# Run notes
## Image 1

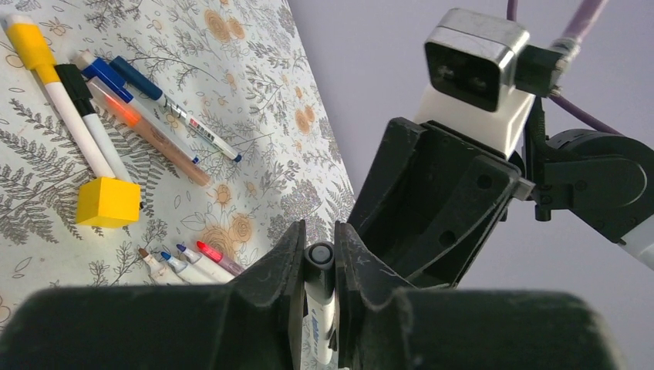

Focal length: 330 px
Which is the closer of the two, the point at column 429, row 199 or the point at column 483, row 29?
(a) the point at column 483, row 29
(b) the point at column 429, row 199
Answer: a
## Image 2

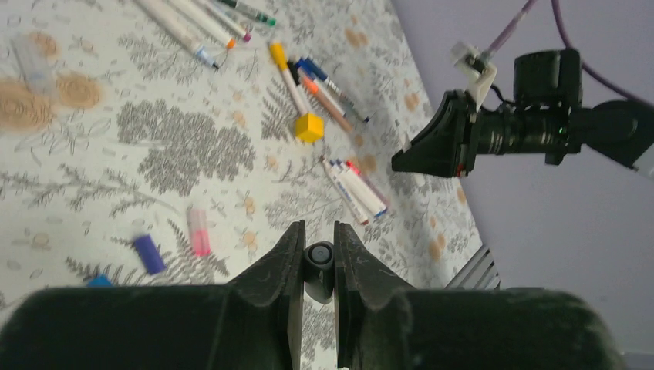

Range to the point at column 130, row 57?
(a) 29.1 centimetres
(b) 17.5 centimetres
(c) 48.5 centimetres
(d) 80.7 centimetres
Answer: a
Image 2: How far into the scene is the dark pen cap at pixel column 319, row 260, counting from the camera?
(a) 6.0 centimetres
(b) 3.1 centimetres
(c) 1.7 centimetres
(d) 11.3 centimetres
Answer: d
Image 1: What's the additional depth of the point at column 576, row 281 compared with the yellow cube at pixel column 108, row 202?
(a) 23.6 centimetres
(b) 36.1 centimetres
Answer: b
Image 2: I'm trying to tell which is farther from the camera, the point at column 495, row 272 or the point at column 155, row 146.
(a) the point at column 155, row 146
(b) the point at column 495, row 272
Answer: b
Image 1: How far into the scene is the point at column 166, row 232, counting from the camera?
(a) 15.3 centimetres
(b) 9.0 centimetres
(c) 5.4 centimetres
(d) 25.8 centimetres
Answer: d
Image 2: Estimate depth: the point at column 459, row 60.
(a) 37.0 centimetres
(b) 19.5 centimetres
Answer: a
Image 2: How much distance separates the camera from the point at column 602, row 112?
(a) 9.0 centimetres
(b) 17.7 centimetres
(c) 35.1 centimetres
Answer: c
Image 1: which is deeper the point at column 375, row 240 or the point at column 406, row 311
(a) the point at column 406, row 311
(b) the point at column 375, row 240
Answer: b
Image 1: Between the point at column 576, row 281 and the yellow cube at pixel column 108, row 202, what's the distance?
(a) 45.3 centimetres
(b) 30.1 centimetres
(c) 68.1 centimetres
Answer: c
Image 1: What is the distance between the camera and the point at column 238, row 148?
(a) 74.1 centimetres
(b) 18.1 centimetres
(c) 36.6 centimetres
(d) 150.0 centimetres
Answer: c
